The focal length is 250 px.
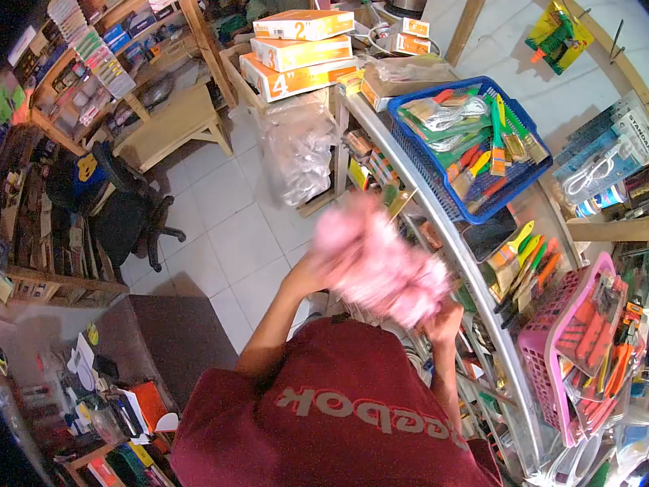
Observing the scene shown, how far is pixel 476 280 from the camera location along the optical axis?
1.334 feet

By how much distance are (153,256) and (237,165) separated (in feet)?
2.96

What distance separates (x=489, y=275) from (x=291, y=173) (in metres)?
0.62

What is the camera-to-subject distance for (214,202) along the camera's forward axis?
1.60 metres

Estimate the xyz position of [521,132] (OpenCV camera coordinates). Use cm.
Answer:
(45.6, -26.6, 40.2)

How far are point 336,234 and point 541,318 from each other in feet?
1.51

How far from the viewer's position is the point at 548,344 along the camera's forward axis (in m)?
0.26

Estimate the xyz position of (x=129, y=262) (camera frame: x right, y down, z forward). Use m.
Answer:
(-1.393, 0.130, 1.357)

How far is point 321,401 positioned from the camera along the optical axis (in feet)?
0.70

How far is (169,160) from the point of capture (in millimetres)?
1582

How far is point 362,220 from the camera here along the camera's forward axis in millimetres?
244

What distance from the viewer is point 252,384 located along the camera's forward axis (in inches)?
13.16

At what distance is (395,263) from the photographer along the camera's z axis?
264 mm

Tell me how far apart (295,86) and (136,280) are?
1710mm

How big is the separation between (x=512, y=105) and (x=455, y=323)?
0.52 m

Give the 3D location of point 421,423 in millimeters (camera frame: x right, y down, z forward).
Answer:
(101, 197, 203)

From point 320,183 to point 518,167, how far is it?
597mm

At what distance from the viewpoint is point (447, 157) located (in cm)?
40.8
